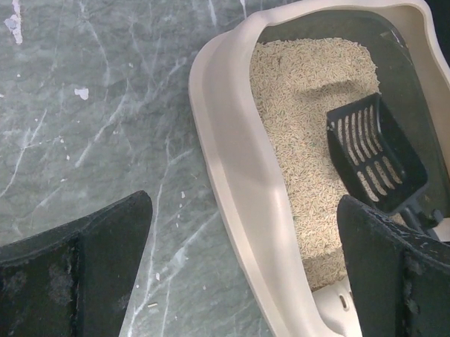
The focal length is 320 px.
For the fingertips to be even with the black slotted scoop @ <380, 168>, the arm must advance 13 centimeters.
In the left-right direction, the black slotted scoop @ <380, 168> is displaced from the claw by 14 centimeters to the right.
